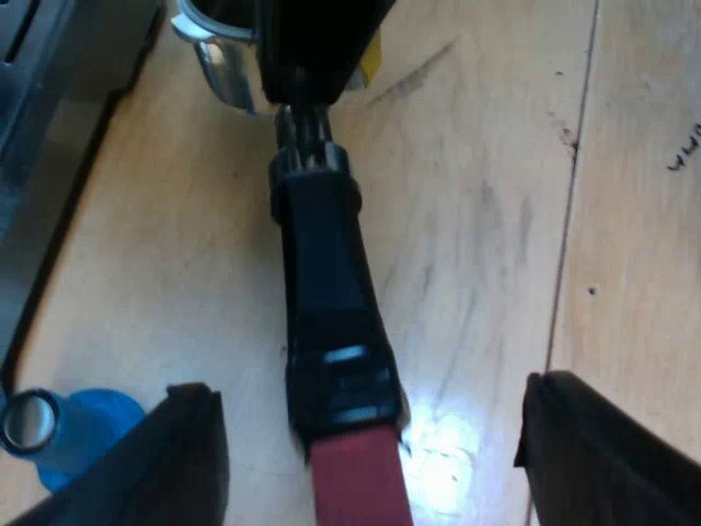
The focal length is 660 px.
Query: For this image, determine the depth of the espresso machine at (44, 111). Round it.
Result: 12 inches
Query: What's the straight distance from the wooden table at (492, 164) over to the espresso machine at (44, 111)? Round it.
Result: 9 inches
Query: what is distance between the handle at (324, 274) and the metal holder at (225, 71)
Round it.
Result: 3 inches
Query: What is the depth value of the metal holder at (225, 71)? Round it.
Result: 8 inches
